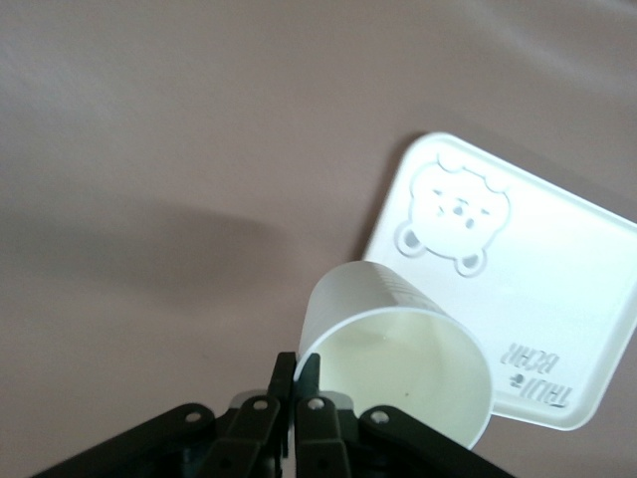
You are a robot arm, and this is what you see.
Say the depth of the tray at (x=518, y=279). (in cm) Round it. About 36 centimetres.
Judging from the image, how far is the surface at (x=554, y=169) from the tray at (x=518, y=279)? (in cm) Round it. About 11 centimetres.
What's the camera depth reading for the surface at (x=211, y=209)? (in cm) Round it. About 29 centimetres.
So how far away from us is the surface at (x=554, y=169) in this picture? (in cm) Round it. About 35 centimetres.
